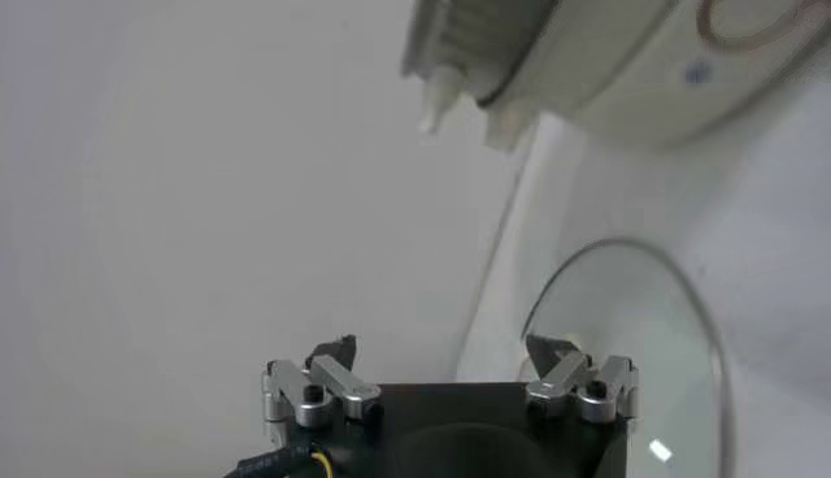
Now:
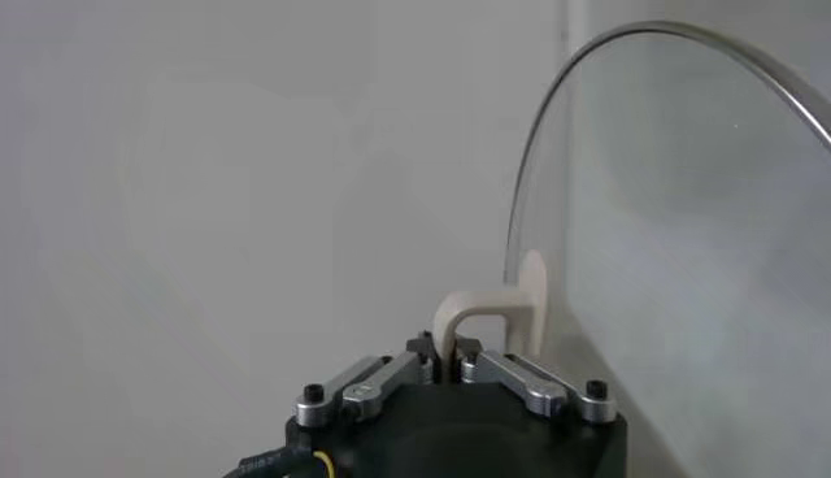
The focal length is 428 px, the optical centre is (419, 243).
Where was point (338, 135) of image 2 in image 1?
[322, 185]
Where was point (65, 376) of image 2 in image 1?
out of view
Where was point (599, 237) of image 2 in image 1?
[493, 339]
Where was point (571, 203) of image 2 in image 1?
[483, 304]
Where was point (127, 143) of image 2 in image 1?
[137, 122]
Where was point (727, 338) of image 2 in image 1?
hidden
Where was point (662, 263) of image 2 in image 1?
[525, 376]
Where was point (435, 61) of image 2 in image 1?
[419, 160]
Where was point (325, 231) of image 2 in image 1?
[281, 256]
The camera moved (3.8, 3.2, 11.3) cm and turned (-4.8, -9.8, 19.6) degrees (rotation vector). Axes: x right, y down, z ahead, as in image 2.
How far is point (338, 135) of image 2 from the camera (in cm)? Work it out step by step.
Match in image 1: (322, 185)
Lens distortion: small
Without the rotation = (322, 185) rotated by (4.8, 9.8, -19.6) degrees = (375, 174)
Shift in y = 174 − 135 = 39 px
Pixels from centre = 174 − 243 = -69 px
Depth = (focal length × move down − pixels from centre × move ahead) ÷ shift = (428 × 3.2 − (-69) × 11.3) ÷ 39 = (1369.6 − (-779.7)) ÷ 39 = 2149.3 ÷ 39 = 55.1 cm
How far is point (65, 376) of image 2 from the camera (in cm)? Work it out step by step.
Match in image 1: out of view, so can't triangulate
Estimated depth ≈ 67.0 cm
